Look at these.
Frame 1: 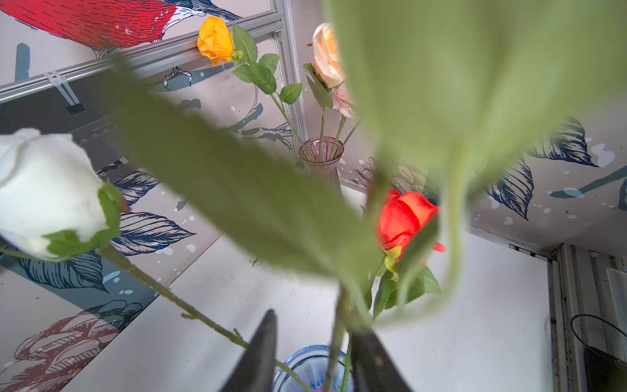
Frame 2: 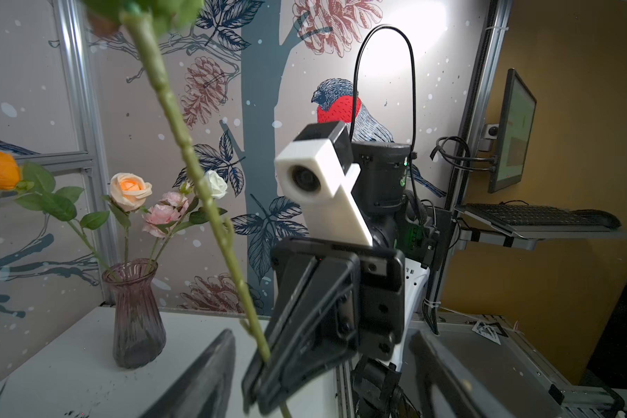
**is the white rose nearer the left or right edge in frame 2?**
Left.

